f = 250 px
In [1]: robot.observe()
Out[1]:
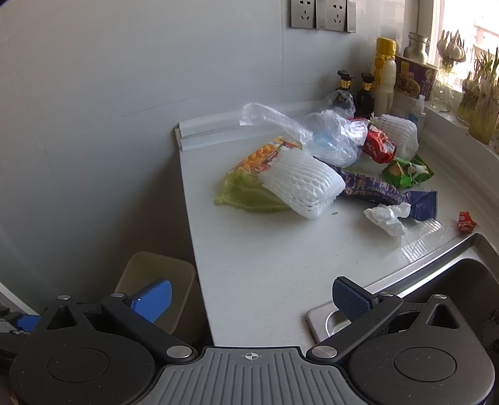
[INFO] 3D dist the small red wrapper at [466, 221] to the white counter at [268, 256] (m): 0.36
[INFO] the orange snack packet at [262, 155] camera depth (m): 0.44
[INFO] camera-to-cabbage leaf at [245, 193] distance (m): 0.38
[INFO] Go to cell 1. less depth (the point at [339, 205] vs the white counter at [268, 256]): white counter at [268, 256]
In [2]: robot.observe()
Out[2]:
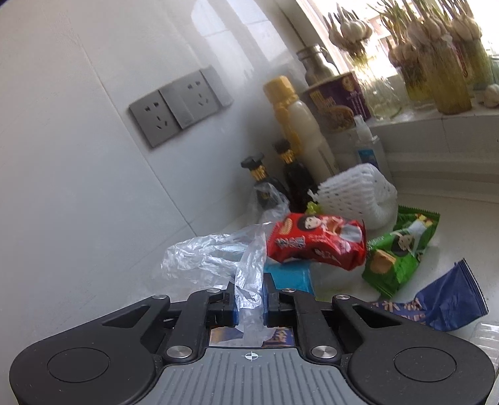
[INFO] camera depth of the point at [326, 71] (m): 0.42
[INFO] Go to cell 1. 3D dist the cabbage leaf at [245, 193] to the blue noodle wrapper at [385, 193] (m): 0.21
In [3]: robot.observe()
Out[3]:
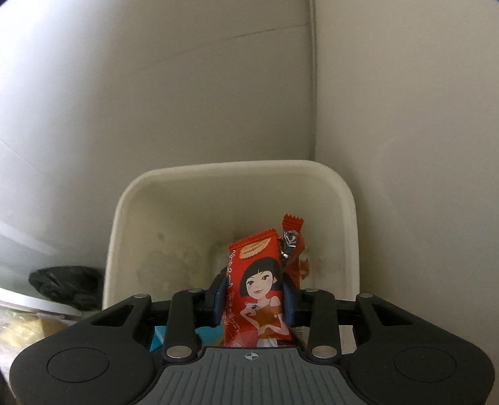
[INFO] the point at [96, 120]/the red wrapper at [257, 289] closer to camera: red wrapper at [257, 289]
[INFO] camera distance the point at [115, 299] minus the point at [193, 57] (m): -0.05
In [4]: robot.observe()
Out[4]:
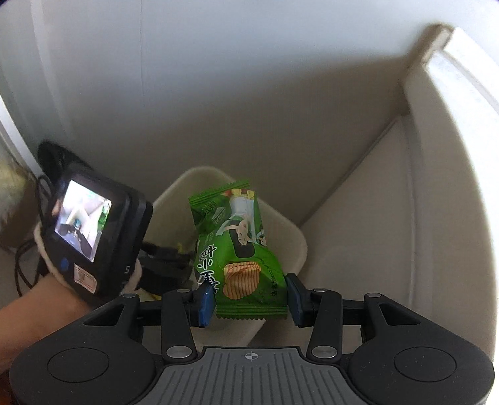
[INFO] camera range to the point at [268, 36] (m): 0.23
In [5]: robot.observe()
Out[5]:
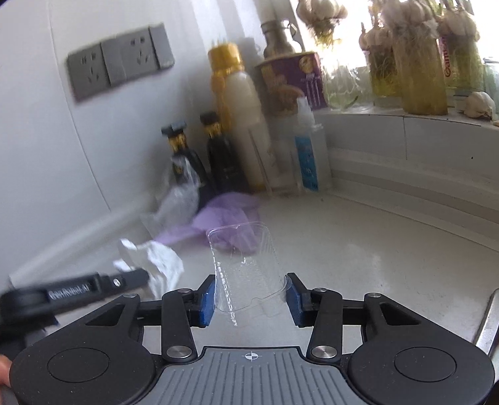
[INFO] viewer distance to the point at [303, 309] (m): 0.09
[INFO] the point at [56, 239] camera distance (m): 0.31
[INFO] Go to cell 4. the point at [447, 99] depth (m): 0.13
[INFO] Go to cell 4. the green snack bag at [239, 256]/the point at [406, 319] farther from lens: green snack bag at [239, 256]
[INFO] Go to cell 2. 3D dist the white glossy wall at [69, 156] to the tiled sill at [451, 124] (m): 0.56
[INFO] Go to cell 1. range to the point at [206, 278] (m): 0.29
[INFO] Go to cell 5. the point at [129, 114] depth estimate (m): 0.34
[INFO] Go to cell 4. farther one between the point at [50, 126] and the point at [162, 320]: point at [50, 126]
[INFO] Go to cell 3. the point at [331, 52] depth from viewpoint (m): 0.21
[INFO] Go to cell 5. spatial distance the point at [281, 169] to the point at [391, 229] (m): 0.19
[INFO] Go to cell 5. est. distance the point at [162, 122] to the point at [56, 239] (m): 0.26
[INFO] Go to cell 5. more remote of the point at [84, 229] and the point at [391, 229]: point at [84, 229]
